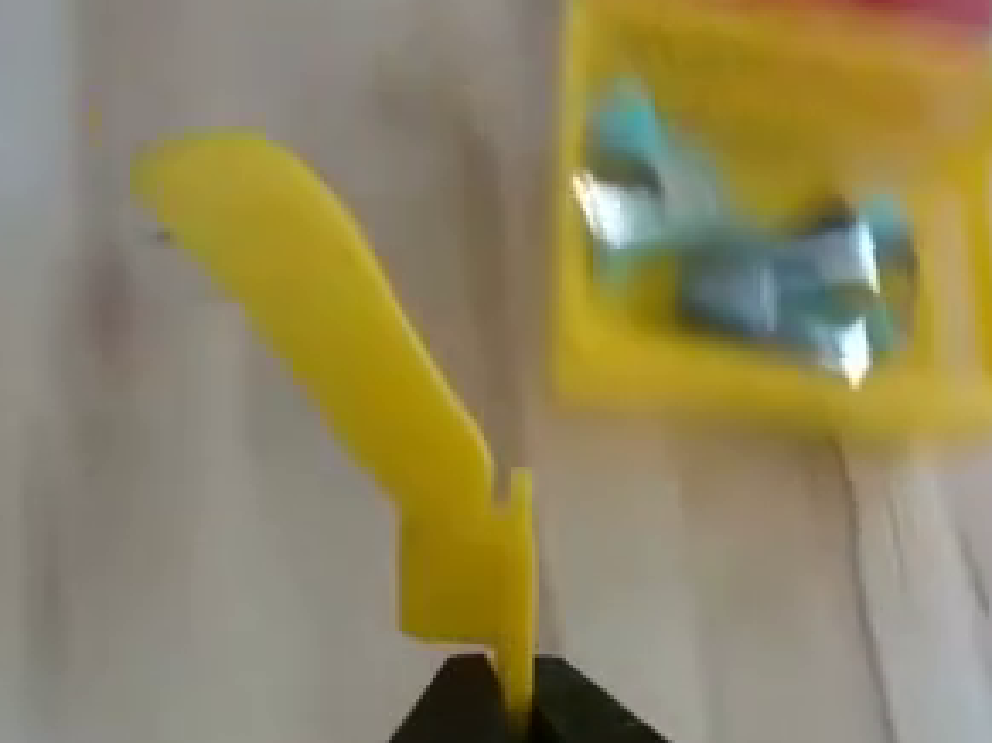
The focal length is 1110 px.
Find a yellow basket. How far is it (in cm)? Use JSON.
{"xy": [833, 103], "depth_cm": 33.4}
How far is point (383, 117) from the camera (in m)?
0.33
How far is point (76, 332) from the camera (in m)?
0.29
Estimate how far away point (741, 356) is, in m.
0.32
